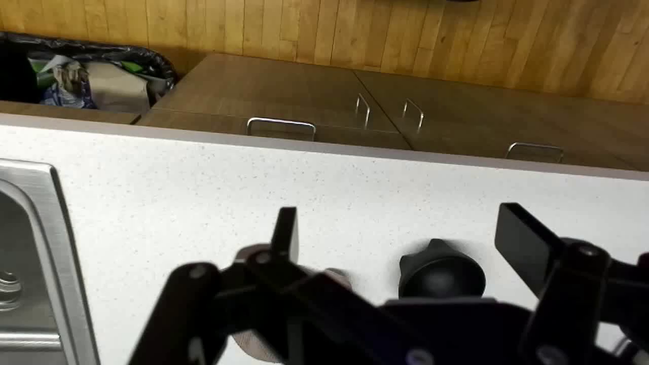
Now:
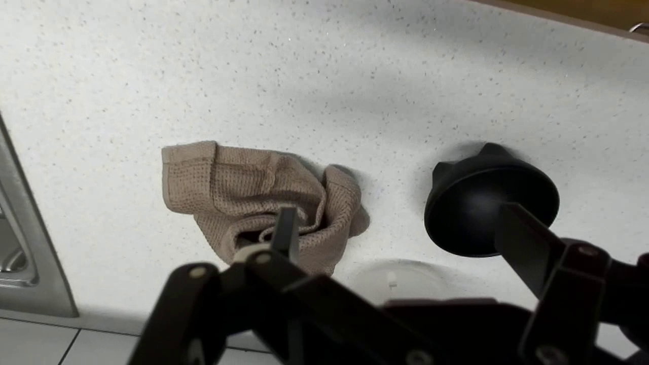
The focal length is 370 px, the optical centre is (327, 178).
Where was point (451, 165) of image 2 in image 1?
[411, 257]
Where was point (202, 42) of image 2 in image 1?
[234, 202]
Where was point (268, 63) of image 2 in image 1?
[279, 209]
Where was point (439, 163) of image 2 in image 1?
[402, 256]
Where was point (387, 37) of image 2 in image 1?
[355, 185]
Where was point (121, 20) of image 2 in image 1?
[181, 196]
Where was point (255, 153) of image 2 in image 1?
hidden
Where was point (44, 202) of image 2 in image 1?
[101, 330]
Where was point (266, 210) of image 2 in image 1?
hidden
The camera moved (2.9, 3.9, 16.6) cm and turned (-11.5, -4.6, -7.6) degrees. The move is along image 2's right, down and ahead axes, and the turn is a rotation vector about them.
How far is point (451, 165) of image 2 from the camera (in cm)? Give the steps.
Same point in image 1: (411, 257)
Lens distortion: small
Without the rotation = (411, 257) rotated by (11.5, 4.6, 7.6) degrees = (434, 195)
Disparity in y = 195 - 165 = 30 px
Pixels from centre = 195 - 178 = 17 px
Depth = (focal length * move down - pixels from centre * move ahead) / disparity = (370 * 3.9 - 17 * 16.6) / 30 = (1443 - 282.2) / 30 = 1160.8 / 30 = 38.7 cm
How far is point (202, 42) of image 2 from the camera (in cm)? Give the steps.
Same point in image 1: (234, 202)
Lens distortion: small
Without the rotation = (234, 202) rotated by (11.5, 4.6, 7.6) degrees = (267, 117)
Disparity in y = 117 - 42 = 75 px
Pixels from centre = 117 - 178 = -61 px
Depth = (focal length * move down - pixels from centre * move ahead) / disparity = (370 * 3.9 - (-61) * 16.6) / 75 = (1443 - (-1012.6)) / 75 = 2455.6 / 75 = 32.7 cm
